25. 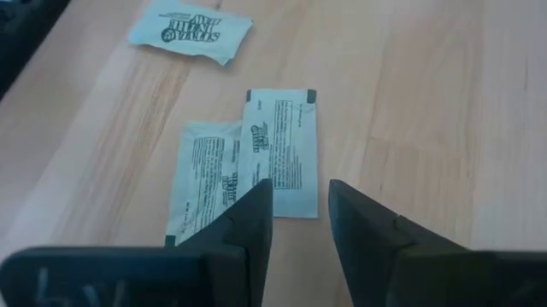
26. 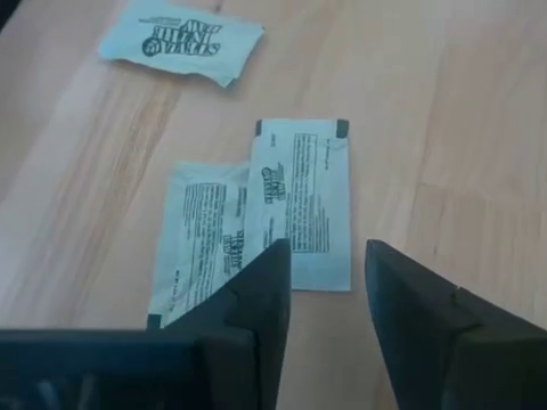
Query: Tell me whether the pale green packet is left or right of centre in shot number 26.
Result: Left.
